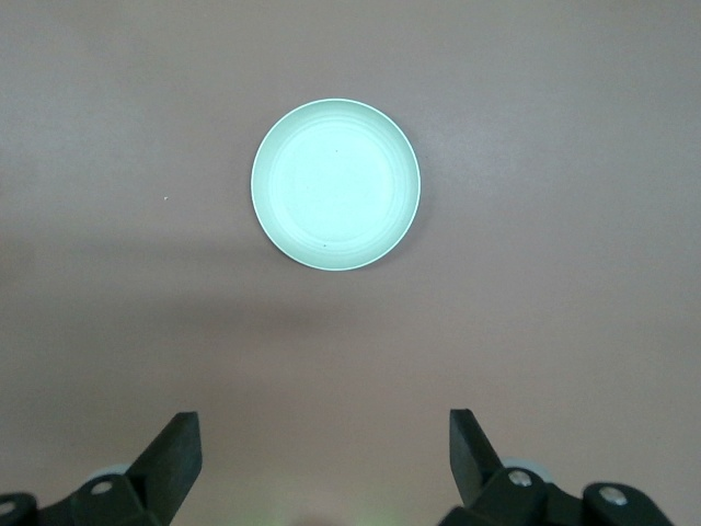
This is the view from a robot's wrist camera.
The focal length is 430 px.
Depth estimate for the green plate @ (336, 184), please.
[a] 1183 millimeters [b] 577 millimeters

b

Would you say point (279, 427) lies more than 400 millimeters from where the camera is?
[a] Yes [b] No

a

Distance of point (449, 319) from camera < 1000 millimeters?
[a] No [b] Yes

b

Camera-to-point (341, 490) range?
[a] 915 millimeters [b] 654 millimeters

b

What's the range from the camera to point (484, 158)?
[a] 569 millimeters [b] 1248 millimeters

a

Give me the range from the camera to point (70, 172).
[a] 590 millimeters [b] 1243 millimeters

a

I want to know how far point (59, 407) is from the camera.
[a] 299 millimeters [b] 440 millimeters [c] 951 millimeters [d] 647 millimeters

d

